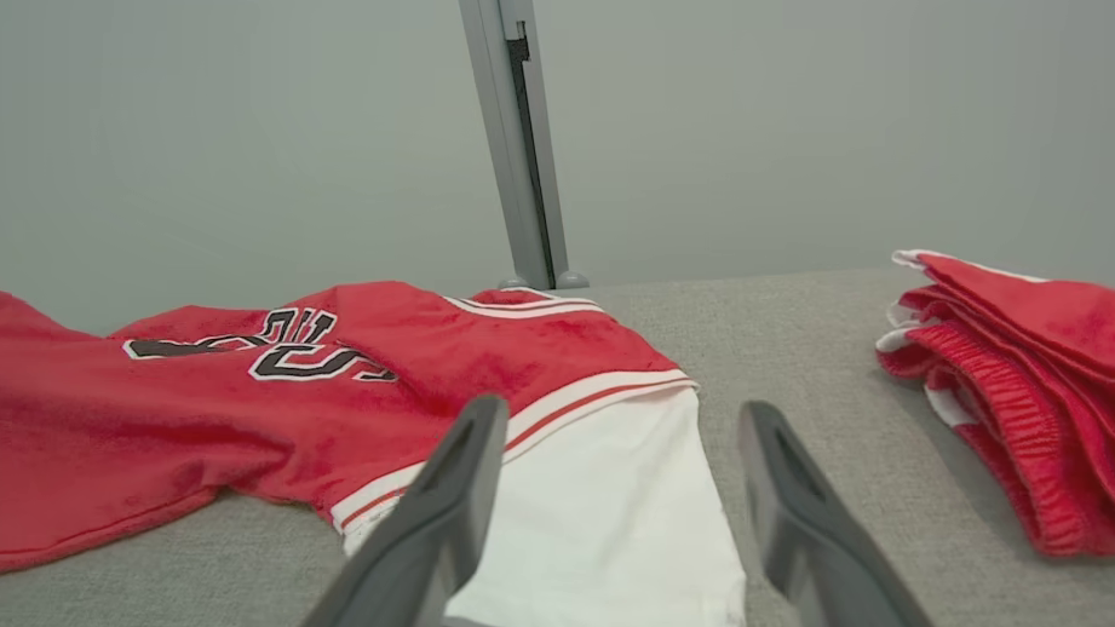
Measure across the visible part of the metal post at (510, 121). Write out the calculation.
True span ≈ 6.7 cm
Opposite edges: (485, 126), (548, 115)
Apparent span = √((548 − 485)² + (126 − 115)²) = 64 px
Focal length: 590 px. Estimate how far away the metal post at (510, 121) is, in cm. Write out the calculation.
Depth = focal length × true span / apparent span = 590 × 6.7 / 64 = 61.8 cm
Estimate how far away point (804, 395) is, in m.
0.27
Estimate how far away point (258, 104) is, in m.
0.60
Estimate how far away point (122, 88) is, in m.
0.60
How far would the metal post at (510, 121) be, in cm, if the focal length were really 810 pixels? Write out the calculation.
Depth = focal length × true span / apparent span = 810 × 6.7 / 64 = 84.8 cm
